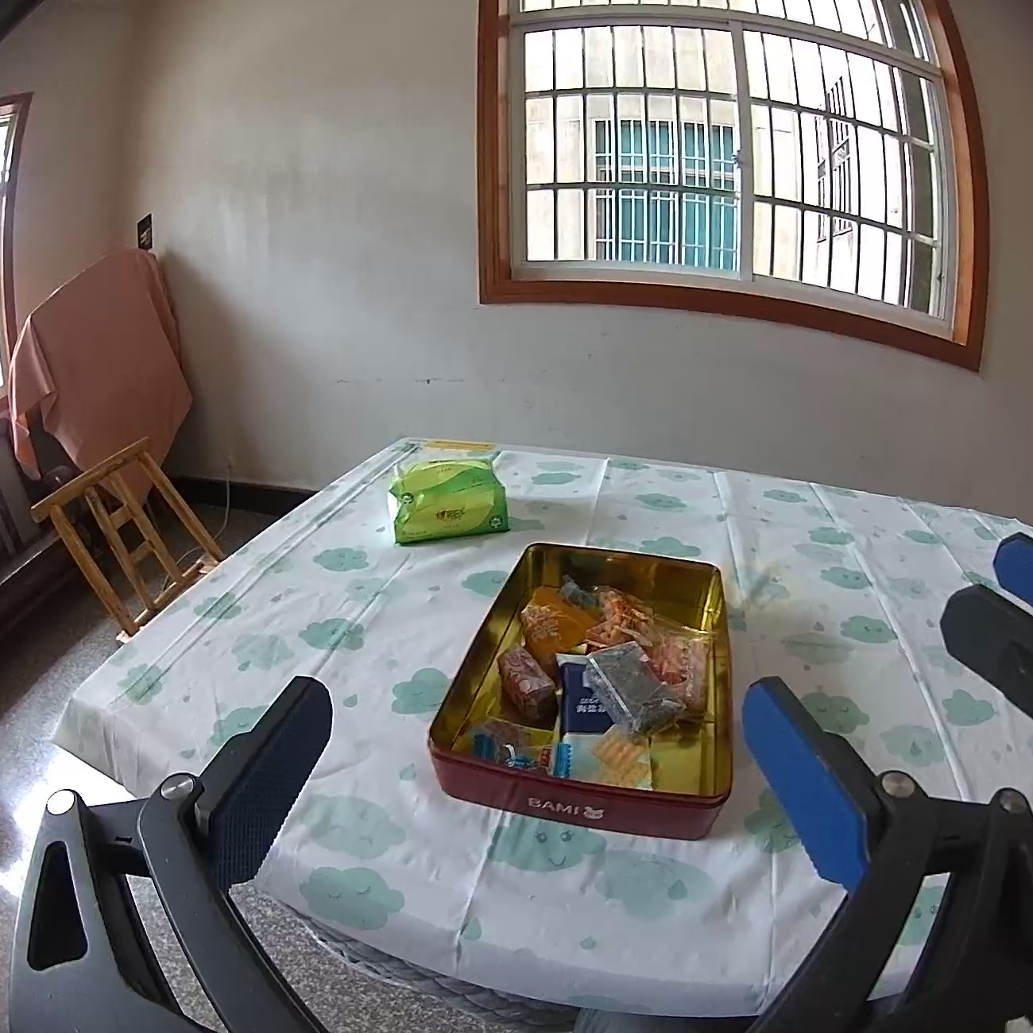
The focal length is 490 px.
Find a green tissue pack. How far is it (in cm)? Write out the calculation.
Position in the image: (450, 504)
Edges: (390, 506), (505, 491)
Size in pixels = sqrt((505 - 390)^2 + (506 - 491)^2) = 116 px
Real size: about 13.1 cm
Depth = focal length * real size / size in pixels = 490 * 13.1 / 116 = 55.3 cm
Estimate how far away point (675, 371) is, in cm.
128.1
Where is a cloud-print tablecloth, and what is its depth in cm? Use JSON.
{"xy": [859, 605], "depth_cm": 43.4}
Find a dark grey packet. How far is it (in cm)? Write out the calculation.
Position in the image: (632, 688)
Edges: (603, 709), (653, 673)
Size in pixels = sqrt((653 - 603)^2 + (709 - 673)^2) = 62 px
Real size: about 3.9 cm
Depth = focal length * real size / size in pixels = 490 * 3.9 / 62 = 30.8 cm
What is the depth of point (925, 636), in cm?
37.9
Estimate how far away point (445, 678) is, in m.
0.37
